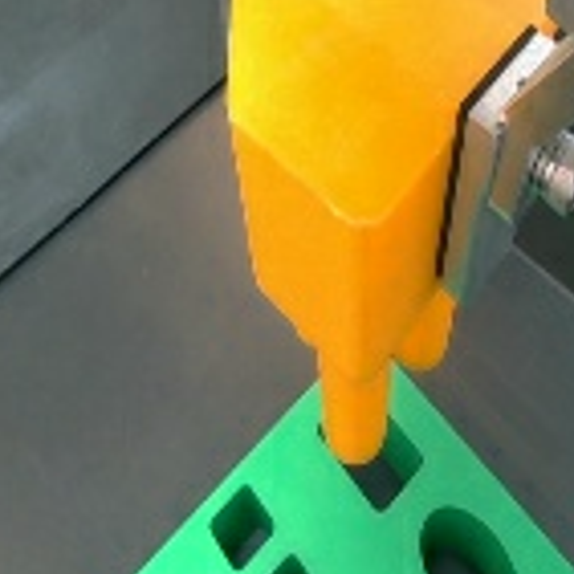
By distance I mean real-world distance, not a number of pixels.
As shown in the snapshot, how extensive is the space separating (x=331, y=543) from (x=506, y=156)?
0.244 m

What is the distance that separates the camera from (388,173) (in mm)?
107

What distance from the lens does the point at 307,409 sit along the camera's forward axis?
1.175ft

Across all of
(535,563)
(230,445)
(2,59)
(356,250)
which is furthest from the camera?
(2,59)

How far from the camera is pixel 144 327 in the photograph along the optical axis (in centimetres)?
45.9

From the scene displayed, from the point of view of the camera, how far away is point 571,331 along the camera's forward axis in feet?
1.352

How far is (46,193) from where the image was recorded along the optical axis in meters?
0.506

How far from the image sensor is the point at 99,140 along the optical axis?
0.519m

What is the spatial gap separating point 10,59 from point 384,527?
356 mm

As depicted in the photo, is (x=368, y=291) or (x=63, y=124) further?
(x=63, y=124)

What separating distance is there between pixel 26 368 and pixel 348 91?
15.64 inches

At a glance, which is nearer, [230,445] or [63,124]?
[230,445]

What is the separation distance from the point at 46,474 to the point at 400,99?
36.9 centimetres

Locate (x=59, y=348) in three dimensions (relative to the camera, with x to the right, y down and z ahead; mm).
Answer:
(-161, 33, 461)

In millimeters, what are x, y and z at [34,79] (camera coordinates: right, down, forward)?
(-185, -115, 479)

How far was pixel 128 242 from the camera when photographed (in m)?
0.497

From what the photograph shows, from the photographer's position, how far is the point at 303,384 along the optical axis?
0.420 metres

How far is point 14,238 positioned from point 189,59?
179 millimetres

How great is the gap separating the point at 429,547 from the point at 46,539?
0.231 meters

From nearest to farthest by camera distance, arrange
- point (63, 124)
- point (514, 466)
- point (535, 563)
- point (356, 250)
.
1. point (356, 250)
2. point (535, 563)
3. point (514, 466)
4. point (63, 124)

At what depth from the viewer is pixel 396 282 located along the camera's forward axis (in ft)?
0.401

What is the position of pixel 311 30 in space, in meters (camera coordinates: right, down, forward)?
(0.005, -0.038, 0.124)

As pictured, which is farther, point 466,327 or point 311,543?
point 466,327
